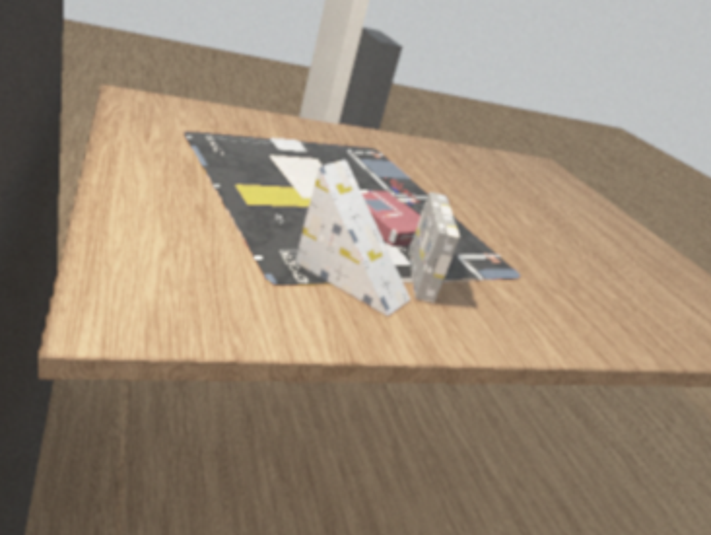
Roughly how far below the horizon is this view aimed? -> Approximately 28 deg
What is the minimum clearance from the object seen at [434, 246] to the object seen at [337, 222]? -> Approximately 0.7 centimetres
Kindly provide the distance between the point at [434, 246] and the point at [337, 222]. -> Approximately 11.9 centimetres
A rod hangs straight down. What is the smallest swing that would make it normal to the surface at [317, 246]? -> Approximately 90 deg
